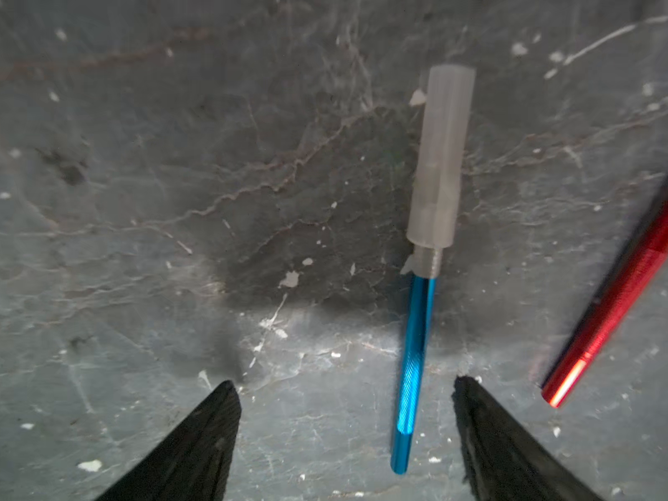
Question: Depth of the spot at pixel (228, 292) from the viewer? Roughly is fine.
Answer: 3 inches

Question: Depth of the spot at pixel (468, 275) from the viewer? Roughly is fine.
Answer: 4 inches

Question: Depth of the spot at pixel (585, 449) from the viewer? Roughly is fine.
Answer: 5 inches

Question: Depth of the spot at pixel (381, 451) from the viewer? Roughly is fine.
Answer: 5 inches

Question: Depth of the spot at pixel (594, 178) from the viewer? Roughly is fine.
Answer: 3 inches

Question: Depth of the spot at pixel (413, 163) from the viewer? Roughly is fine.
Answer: 3 inches

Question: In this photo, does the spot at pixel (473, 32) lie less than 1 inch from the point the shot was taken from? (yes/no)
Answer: No

